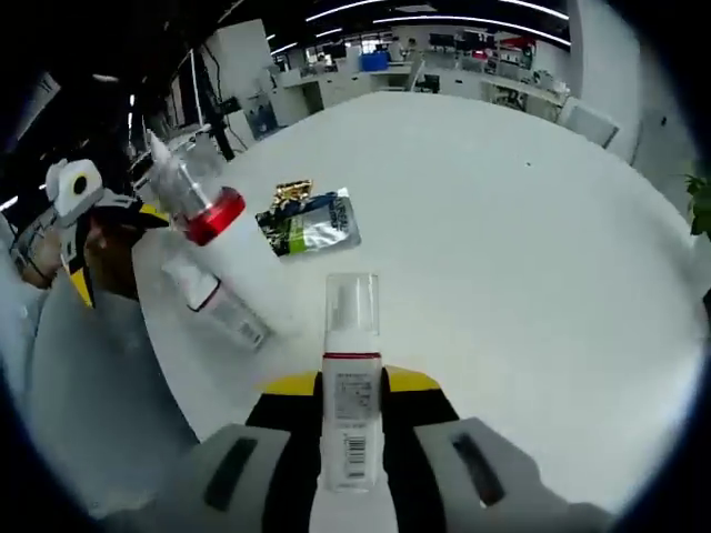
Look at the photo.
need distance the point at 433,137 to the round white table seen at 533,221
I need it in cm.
29.0 cm
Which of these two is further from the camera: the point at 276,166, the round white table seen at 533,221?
the point at 276,166
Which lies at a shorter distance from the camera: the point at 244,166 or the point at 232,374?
the point at 232,374
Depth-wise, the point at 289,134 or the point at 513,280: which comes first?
the point at 513,280
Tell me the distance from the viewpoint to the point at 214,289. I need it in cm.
13.3 cm
